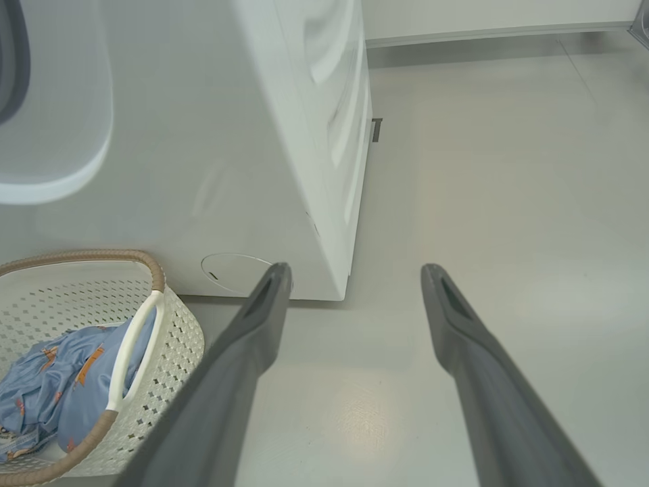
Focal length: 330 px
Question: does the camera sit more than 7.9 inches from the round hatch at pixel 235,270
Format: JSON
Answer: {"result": true}

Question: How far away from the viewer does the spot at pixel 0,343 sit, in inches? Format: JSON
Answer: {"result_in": 16.8}

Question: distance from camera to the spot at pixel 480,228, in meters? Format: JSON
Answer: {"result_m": 0.491}

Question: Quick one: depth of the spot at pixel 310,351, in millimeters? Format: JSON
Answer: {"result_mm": 421}

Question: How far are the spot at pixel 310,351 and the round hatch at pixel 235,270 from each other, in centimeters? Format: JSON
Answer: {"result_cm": 14.0}

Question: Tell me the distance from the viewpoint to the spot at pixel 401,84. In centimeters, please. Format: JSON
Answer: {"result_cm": 79.5}

